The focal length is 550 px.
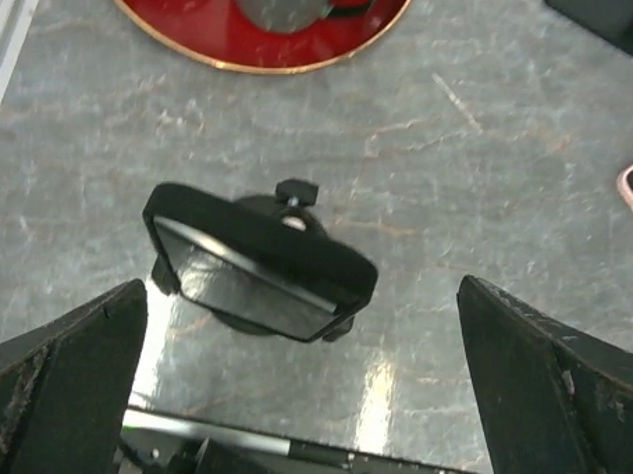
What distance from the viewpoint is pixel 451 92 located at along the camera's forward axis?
0.50 meters

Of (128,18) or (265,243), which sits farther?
(128,18)

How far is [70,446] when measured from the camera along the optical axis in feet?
0.33

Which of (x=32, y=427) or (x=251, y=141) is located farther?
(x=251, y=141)

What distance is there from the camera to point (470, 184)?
0.49 metres

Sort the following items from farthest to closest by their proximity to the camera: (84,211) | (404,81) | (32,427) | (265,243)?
(404,81)
(84,211)
(265,243)
(32,427)

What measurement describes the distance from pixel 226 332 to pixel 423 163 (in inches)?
8.78

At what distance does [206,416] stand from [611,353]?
368mm

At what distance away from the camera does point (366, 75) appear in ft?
1.59

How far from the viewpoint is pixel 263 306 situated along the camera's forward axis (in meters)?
0.23

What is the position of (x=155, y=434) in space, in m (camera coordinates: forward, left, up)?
(0.402, 0.119, -0.145)

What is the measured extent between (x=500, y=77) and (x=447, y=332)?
245 millimetres

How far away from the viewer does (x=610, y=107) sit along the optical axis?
52.8 centimetres

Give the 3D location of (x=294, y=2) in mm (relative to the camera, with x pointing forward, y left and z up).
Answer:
(422, 18, 185)

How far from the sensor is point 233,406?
420mm

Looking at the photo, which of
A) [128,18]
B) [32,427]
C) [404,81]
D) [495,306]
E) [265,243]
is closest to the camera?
[32,427]

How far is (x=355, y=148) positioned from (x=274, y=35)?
0.399ft

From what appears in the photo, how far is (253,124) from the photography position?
0.46 meters

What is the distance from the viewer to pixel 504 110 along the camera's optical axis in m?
0.51

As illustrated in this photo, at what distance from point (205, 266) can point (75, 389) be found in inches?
3.69

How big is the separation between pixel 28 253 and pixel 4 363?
0.36 meters

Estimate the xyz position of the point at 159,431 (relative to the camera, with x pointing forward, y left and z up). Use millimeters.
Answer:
(405, 116, -144)
